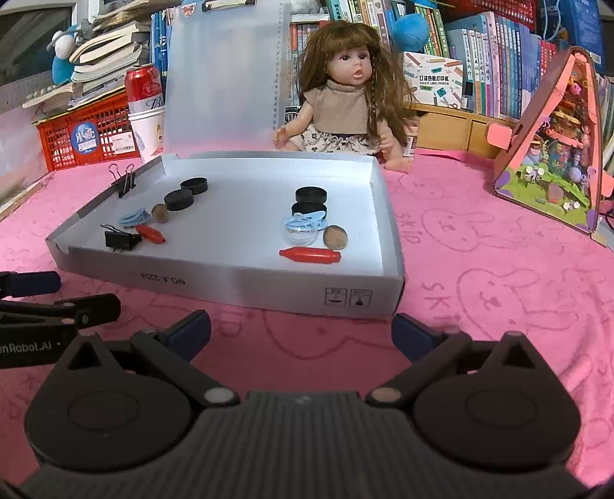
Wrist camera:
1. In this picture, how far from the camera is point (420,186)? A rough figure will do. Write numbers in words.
Three hundred fifty-two millimetres.
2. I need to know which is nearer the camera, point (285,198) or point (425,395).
Point (425,395).
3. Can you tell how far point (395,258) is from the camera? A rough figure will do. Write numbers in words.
One hundred seventy-nine millimetres.
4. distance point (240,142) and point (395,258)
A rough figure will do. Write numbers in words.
Three hundred fifty-four millimetres.
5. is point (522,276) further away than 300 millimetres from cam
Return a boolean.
False
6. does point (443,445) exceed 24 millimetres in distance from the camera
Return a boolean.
True
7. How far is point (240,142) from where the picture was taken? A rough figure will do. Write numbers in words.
Four hundred forty millimetres.
